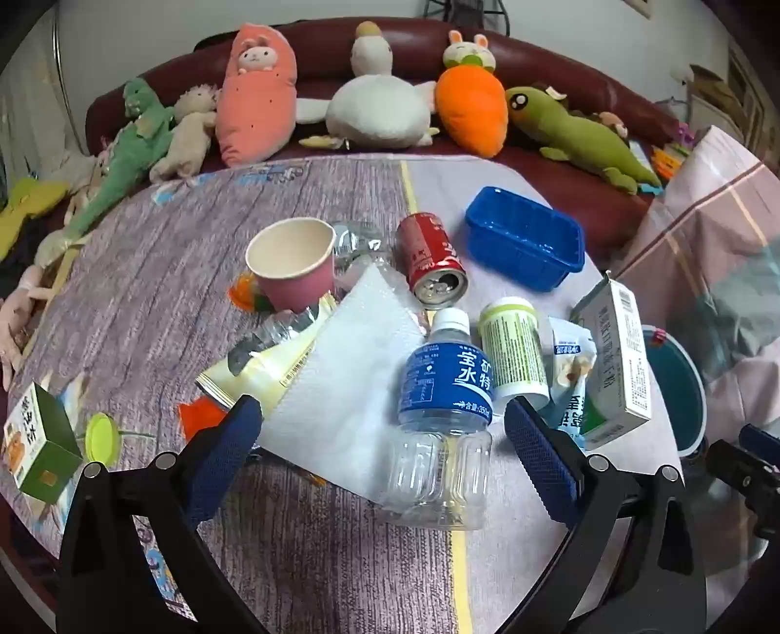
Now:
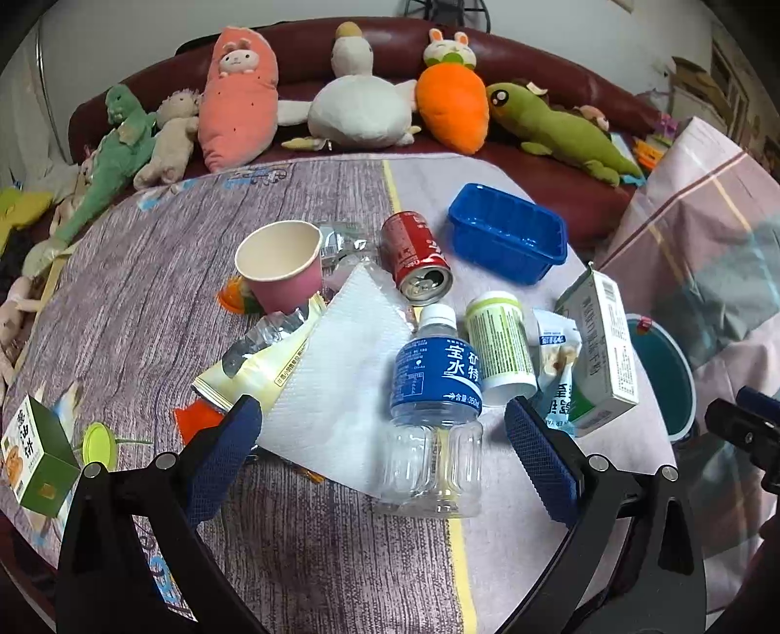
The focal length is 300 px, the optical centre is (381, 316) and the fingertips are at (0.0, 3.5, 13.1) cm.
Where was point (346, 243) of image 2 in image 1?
[360, 243]
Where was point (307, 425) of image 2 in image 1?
[310, 429]
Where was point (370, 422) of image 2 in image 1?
[376, 428]
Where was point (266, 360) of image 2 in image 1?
[272, 359]
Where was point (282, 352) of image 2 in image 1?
[288, 352]
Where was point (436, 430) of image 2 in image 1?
[444, 438]
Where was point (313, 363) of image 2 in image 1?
[320, 364]
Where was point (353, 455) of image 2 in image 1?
[357, 460]
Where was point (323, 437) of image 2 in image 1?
[327, 441]
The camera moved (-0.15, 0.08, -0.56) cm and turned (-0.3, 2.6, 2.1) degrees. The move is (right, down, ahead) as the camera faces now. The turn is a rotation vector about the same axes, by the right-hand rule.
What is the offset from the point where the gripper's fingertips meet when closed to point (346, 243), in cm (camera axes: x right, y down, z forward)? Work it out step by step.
Same point in image 1: (360, 243)
Lens distortion: small
Without the rotation = (360, 243) rotated by (0.3, -2.6, -2.1) degrees = (344, 242)
Shift in x = 344 - 346 = -2 px, too small to triangulate
Depth ≈ 30.3 cm
Right of the camera ≈ -3.7 cm
Down from the camera ≈ -7.6 cm
From the fingertips = (right, down, depth) - fingertips = (-3.7, -7.6, 30.3) - (0.0, 3.5, 13.1) = (-3.7, -11.1, 17.2) cm
If I closed now, would that point be between the fingertips? no
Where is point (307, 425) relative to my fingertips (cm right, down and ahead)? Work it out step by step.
Same point in image 1: (310, 429)
Lens distortion: small
Without the rotation = (310, 429) rotated by (0.3, -2.6, -2.1) degrees = (300, 431)
Shift in x = 300 - 307 = -7 px, too small to triangulate
Depth ≈ 16.8 cm
Right of the camera ≈ -4.5 cm
Down from the camera ≈ 6.6 cm
From the fingertips = (right, down, depth) - fingertips = (-4.5, 6.6, 16.8) - (0.0, 3.5, 13.1) = (-4.5, 3.1, 3.7) cm
If I closed now, would that point be between the fingertips? no
